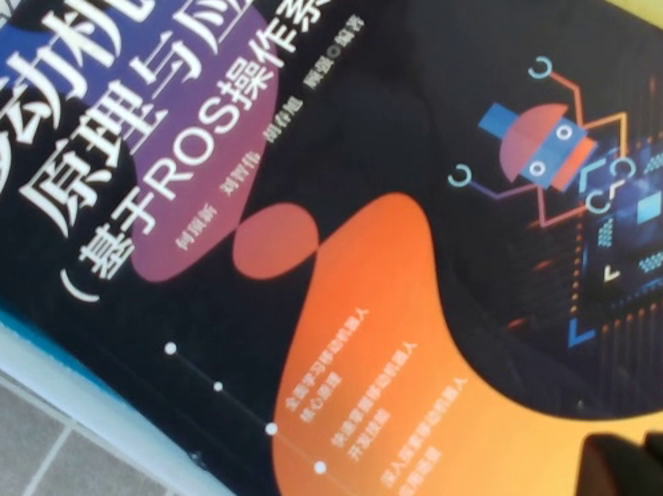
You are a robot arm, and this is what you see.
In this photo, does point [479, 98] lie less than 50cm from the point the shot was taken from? yes
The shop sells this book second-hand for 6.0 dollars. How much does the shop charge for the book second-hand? The shop charges 6.0 dollars for it.
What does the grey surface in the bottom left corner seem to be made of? Tiles, with pale lines between them
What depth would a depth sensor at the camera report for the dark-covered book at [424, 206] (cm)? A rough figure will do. Around 23cm.
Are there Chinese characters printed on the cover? Yes, there are
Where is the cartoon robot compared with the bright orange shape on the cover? The cartoon robot is above and to the right of the orange shape.
